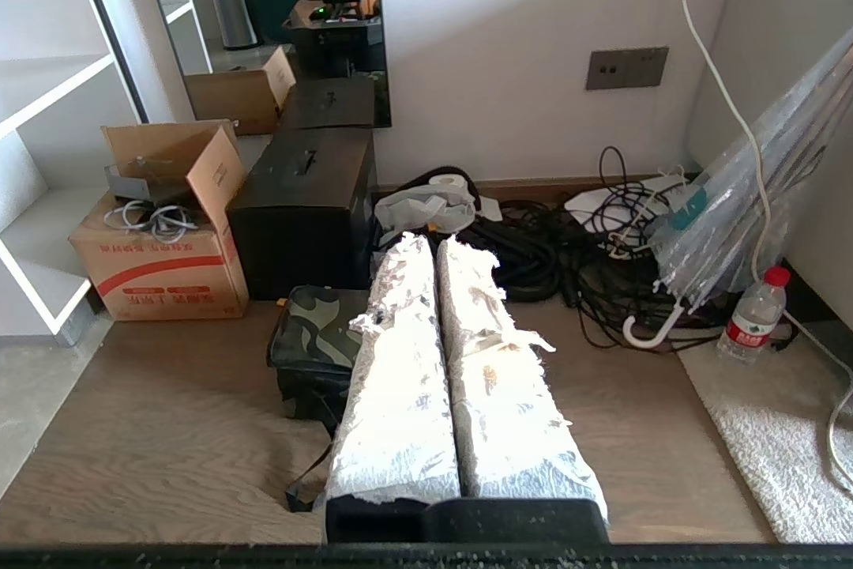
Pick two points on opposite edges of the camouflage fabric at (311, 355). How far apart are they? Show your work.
Physical size ≈ 23.6 cm
Edges: (296, 417), (328, 289)
Size in pixels = sqrt((328 - 296)^2 + (417 - 289)^2) = 132 px
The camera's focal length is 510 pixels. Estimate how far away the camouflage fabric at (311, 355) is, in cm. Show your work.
Depth = focal length * physical size / size in pixels = 510 * 23.6 / 132 = 91.2 cm
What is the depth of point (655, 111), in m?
1.280
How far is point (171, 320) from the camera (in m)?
1.161
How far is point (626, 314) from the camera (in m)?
1.060
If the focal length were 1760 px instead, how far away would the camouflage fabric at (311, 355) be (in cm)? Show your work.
Depth = focal length * physical size / size in pixels = 1760 * 23.6 / 132 = 314.7 cm
